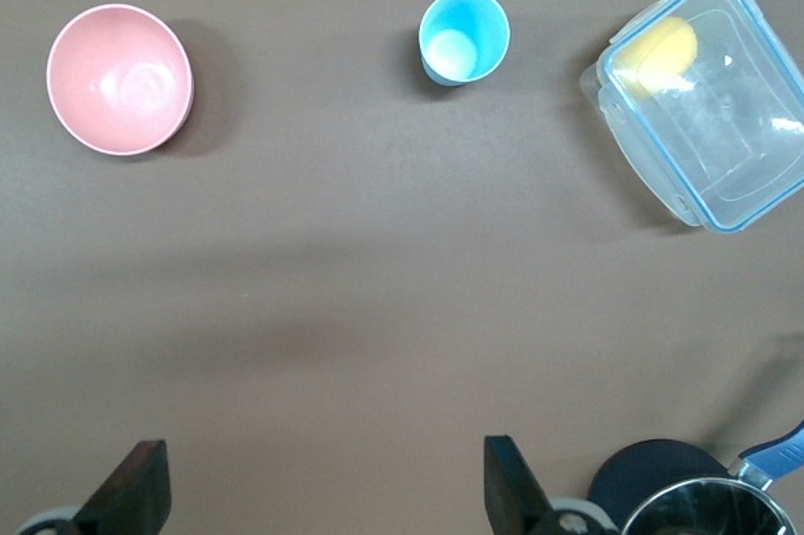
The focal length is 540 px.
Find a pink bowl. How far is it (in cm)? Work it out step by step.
Location: (119, 79)
Endpoints: (120, 4), (120, 155)
Span in pixels = 155 - 4 = 151 px
True span ≈ 13.6 cm
Depth = focal length * true span / span in pixels = 540 * 13.6 / 151 = 48.6 cm
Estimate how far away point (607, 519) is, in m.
0.530
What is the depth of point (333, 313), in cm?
56.3
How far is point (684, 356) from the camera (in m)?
0.563
